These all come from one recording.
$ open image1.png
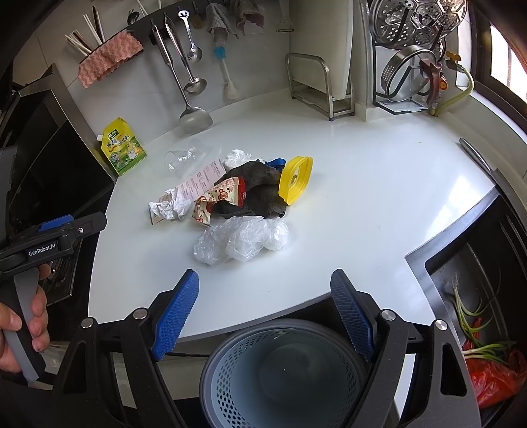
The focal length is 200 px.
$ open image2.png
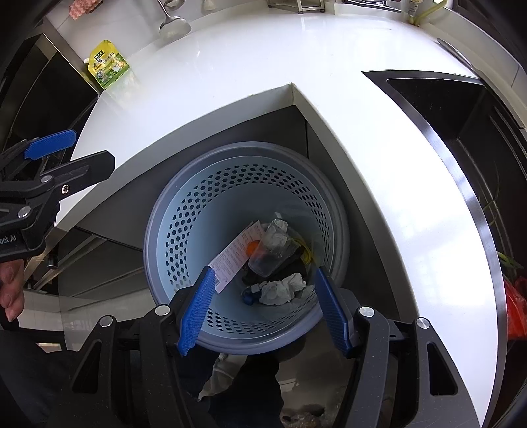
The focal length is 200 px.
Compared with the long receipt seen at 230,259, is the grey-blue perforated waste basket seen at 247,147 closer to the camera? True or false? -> true
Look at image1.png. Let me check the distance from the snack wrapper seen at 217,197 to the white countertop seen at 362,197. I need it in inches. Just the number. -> 8.8
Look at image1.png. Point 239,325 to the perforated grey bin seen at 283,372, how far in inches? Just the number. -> 11.6
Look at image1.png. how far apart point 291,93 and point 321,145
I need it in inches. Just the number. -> 12.1
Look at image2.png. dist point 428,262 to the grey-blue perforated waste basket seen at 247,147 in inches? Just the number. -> 9.5
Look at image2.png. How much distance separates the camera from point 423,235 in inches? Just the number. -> 4.5
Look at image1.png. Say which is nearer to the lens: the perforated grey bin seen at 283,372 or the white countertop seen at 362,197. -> white countertop
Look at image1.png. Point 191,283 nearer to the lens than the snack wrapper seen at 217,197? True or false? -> true
